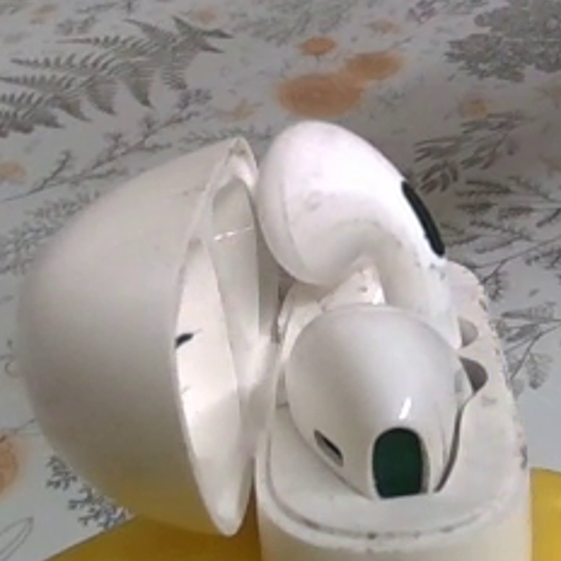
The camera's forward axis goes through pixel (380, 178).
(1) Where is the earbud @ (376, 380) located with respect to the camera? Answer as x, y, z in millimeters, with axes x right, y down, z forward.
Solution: 0, 14, 65
